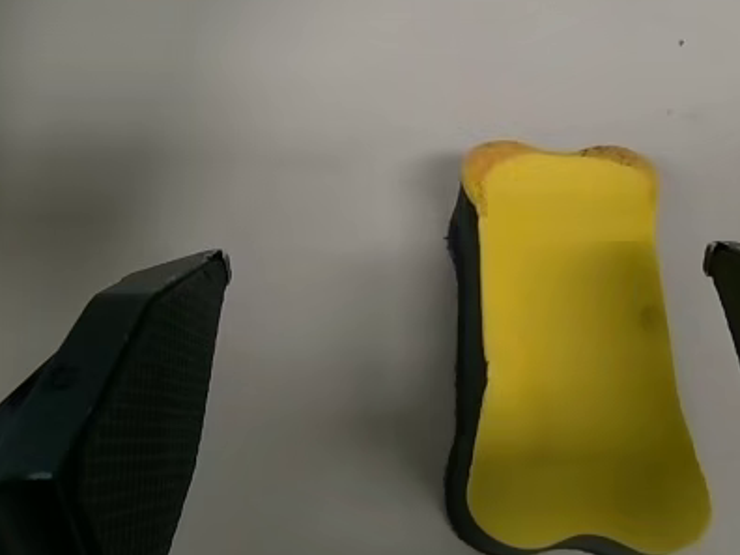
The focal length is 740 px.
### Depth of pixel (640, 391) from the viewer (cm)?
11.3 cm

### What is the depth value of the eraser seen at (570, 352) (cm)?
11.5 cm

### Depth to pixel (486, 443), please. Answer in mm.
109 mm

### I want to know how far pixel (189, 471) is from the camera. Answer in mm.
90 mm

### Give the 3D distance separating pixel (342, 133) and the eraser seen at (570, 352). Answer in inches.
2.4 in

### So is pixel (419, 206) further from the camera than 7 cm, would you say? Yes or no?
yes

